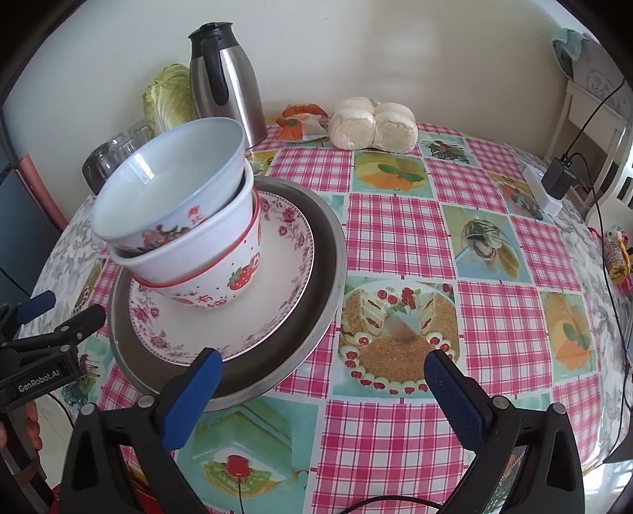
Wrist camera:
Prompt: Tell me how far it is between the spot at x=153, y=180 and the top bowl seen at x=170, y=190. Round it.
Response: That's roughly 3 centimetres.

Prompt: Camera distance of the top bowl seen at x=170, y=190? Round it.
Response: I'd estimate 14 centimetres.

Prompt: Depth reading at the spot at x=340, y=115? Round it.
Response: 32 centimetres.

